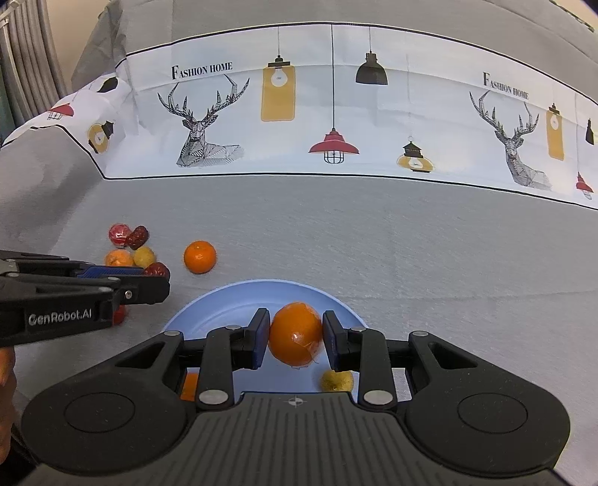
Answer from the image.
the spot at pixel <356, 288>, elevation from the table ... 0.0 cm
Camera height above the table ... 23.7 cm
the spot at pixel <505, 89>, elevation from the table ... 14.2 cm
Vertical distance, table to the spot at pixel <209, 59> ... 15.8 cm
